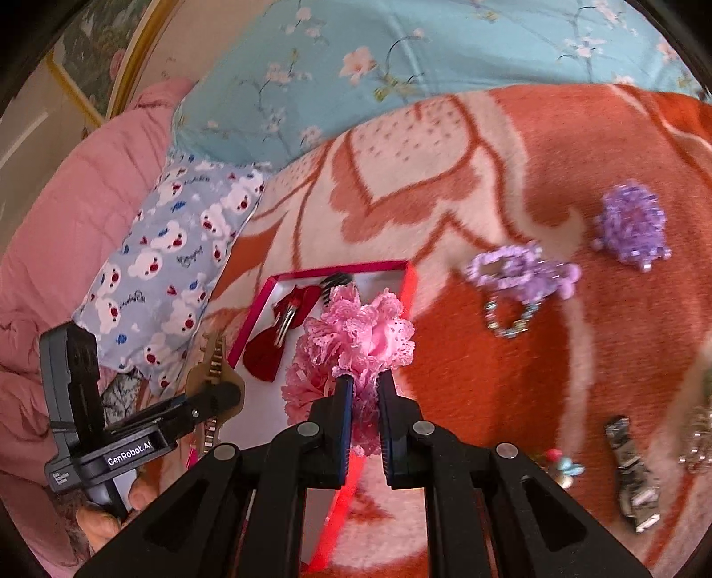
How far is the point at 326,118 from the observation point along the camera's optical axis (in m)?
0.41

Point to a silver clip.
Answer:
(632, 475)

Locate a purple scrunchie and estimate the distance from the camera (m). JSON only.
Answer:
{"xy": [520, 271], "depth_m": 0.208}

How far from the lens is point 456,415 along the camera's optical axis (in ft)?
0.61

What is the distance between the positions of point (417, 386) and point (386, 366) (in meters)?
0.10

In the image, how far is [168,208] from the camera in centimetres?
43.2

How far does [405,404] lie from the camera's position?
0.315ft

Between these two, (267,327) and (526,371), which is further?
(267,327)

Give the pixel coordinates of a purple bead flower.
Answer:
[632, 226]

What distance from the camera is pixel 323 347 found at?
0.409 feet

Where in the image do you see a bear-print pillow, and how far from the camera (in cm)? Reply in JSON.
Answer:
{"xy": [169, 267], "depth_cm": 41.6}

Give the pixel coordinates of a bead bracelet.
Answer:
(507, 320)

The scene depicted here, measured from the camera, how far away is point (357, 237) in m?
0.35

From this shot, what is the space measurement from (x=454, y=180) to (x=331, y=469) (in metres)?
0.33

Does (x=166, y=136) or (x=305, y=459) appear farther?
(x=166, y=136)

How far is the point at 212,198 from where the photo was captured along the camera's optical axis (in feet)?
1.58

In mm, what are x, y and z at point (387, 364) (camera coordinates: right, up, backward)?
(12, -28, -125)

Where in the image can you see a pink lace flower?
(360,333)

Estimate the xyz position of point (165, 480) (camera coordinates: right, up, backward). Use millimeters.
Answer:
(-307, -276, -279)

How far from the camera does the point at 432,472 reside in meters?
0.06

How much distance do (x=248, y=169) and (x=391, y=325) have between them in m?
0.60

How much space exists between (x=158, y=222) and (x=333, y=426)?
556mm

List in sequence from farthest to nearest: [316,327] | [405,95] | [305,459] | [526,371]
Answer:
1. [405,95]
2. [526,371]
3. [316,327]
4. [305,459]
